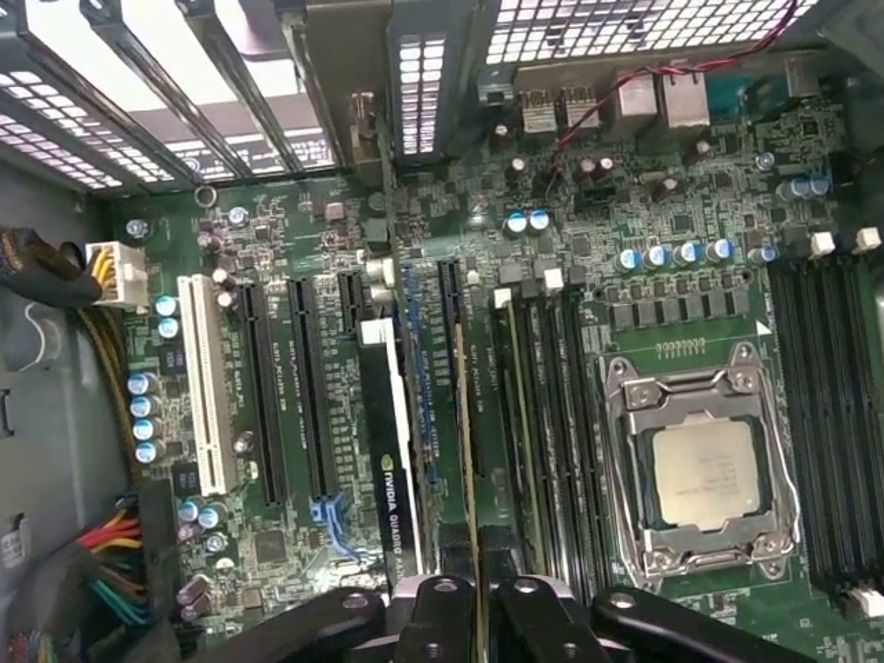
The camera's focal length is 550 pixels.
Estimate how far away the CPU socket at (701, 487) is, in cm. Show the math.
Real size ≈ 8.3 cm
Opposite edges: (689, 372), (711, 568)
Apparent size = √((711 − 689)² + (568 − 372)²) = 197 px
Depth = focal length × real size ÷ apparent size = 550 × 8.3 ÷ 197 = 23.2 cm
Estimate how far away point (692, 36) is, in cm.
19.4
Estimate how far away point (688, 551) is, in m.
0.23
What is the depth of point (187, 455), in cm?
22.2
